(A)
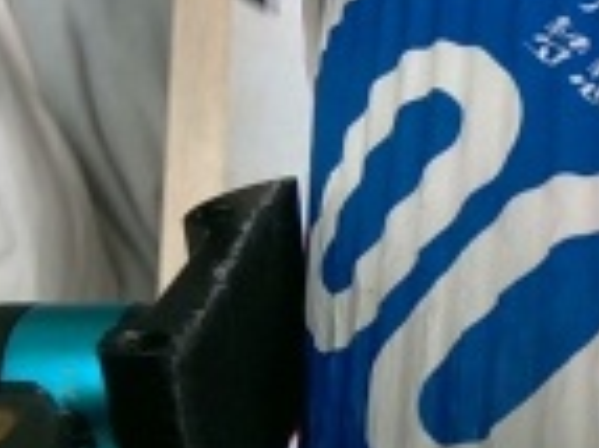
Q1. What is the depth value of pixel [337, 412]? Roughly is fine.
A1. Roughly 75 millimeters.

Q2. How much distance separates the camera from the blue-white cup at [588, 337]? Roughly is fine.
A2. Roughly 63 millimeters.

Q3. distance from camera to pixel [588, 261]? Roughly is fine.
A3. Roughly 67 millimeters.

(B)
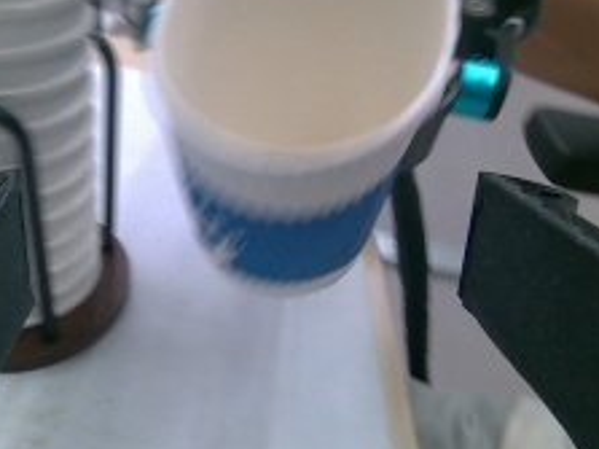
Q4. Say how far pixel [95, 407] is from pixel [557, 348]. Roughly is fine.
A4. Roughly 204 millimeters.

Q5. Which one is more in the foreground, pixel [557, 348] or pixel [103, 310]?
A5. Pixel [557, 348].

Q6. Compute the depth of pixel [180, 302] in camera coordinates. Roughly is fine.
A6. Roughly 298 millimeters.

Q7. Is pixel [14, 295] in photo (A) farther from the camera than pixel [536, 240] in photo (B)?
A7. Yes.

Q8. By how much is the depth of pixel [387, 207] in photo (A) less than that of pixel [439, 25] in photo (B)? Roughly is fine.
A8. 53 millimeters.

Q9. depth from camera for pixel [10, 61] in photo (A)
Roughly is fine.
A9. Roughly 339 millimeters.

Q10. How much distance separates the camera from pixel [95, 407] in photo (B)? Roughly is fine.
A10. Roughly 240 millimeters.

